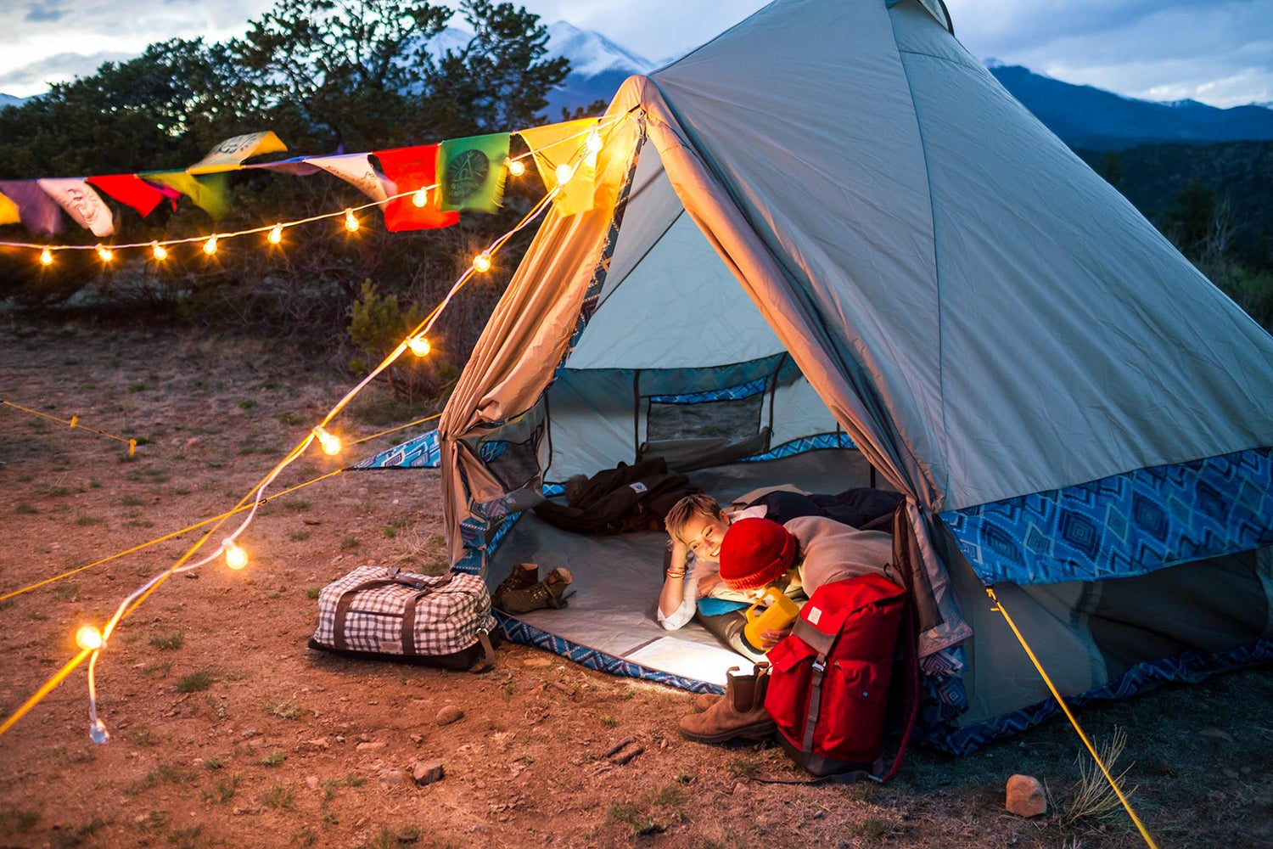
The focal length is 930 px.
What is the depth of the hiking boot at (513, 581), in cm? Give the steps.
Edge pixels: (492, 594), (539, 574)
Physical size ≈ 22.5 cm
Size in the image = √((539 - 492)² + (594 - 574)²) = 51 px
Depth = focal length × physical size / size in the image = 930 × 22.5 / 51 = 410.3 cm
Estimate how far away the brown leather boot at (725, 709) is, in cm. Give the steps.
Edge pixels: (678, 726), (776, 726)
Physical size ≈ 32.2 cm
Size in the image = 776 - 678 = 98 px
Depth = focal length × physical size / size in the image = 930 × 32.2 / 98 = 305.6 cm
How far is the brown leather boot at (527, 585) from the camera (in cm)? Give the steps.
Edge pixels: (492, 595), (569, 595)
Physical size ≈ 33.6 cm
Size in the image = 569 - 492 = 77 px
Depth = focal length × physical size / size in the image = 930 × 33.6 / 77 = 405.8 cm
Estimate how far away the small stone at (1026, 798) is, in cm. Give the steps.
Edge pixels: (1026, 775), (1026, 817)
Physical size ≈ 12.1 cm
Size in the image = 817 - 775 = 42 px
Depth = focal length × physical size / size in the image = 930 × 12.1 / 42 = 267.9 cm
